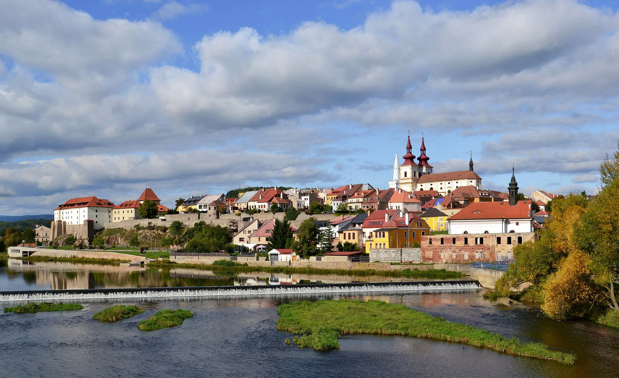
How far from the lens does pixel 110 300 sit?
3594cm

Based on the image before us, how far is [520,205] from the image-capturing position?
55.8 metres

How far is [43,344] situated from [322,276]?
3152cm

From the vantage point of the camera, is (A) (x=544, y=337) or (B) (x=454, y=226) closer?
(A) (x=544, y=337)

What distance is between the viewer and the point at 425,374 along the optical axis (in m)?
18.8

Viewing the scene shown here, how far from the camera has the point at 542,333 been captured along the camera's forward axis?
24750 mm

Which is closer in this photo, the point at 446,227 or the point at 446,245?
the point at 446,245

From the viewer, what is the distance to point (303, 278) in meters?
51.2

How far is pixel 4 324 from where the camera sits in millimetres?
27812

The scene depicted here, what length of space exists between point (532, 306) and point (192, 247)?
50342mm

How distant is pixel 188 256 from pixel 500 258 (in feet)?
133

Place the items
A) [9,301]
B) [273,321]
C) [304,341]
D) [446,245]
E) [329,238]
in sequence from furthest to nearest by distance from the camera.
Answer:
[329,238] → [446,245] → [9,301] → [273,321] → [304,341]

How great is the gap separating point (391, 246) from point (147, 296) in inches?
1145

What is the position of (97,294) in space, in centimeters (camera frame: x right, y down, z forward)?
(-1531, 765, 3656)

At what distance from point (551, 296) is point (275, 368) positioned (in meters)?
15.3

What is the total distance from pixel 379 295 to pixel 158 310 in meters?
15.8

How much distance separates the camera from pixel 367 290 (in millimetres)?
39188

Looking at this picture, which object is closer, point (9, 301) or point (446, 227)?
point (9, 301)

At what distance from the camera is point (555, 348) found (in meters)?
22.0

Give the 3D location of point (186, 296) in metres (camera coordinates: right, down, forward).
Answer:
(-9.01, 7.88, 37.03)

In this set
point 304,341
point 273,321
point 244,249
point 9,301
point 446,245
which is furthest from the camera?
point 244,249

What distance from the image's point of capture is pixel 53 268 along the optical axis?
69.2m

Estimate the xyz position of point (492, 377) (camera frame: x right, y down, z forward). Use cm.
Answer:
(666, 688, 1845)
